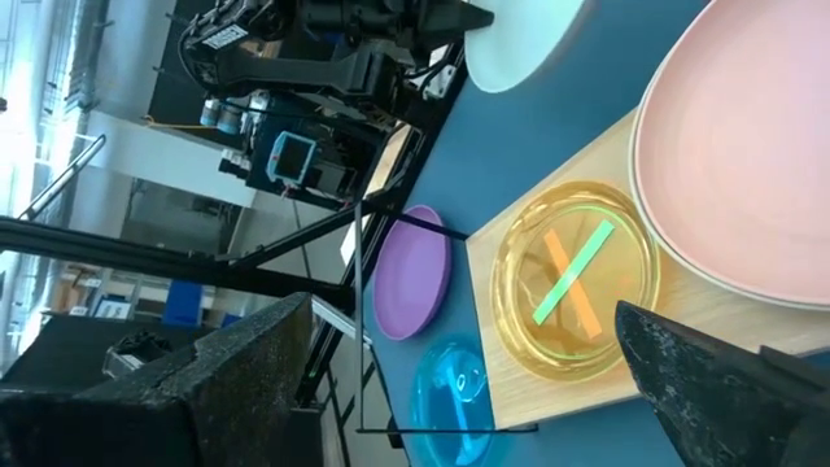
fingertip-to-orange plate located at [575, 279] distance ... 25.4 centimeters.
